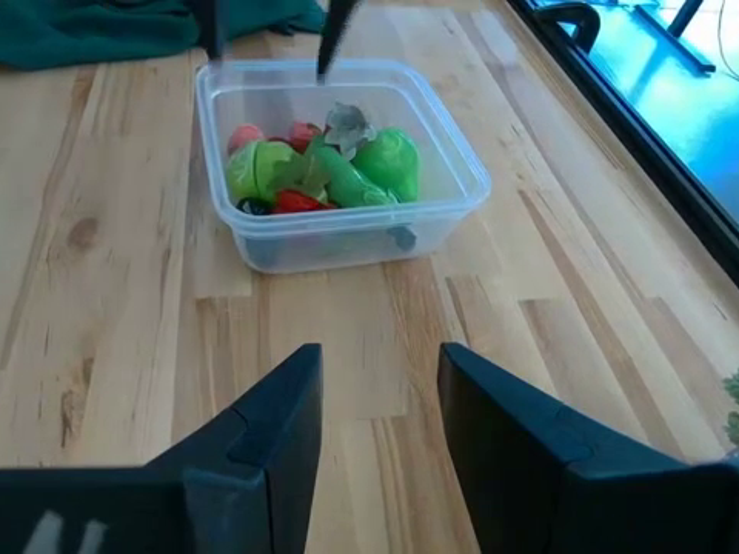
the surface at (504, 531) vs the surface at (357, 236) nearer: the surface at (504, 531)
nearest pick (the surface at (396, 422), the surface at (698, 142)): the surface at (396, 422)
estimated 3D distance, the surface at (698, 142) to the surface at (25, 80): 100.3 in
the surface at (207, 194) depth from viewpoint: 14.1 in
closer: the surface at (25, 80) or the surface at (187, 431): the surface at (187, 431)
Euclidean the surface at (396, 422)–the surface at (187, 431): 4.3 in
